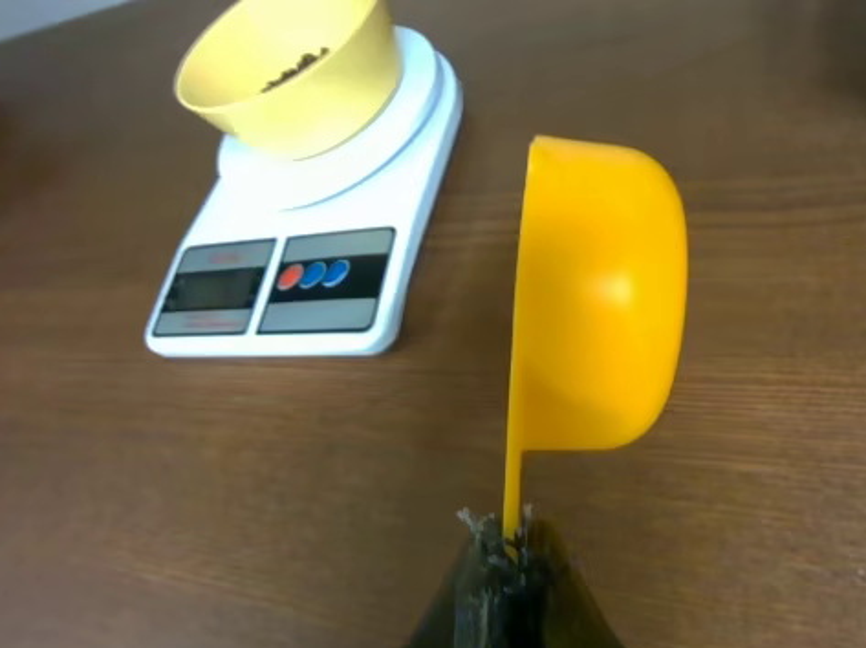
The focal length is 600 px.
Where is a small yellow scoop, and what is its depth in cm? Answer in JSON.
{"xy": [603, 229], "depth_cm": 9.8}
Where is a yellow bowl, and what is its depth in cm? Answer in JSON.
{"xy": [293, 119], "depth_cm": 28.3}
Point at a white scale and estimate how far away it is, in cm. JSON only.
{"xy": [284, 286], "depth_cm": 29.6}
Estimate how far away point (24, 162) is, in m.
0.55
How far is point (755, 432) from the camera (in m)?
0.20
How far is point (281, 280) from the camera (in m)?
0.30
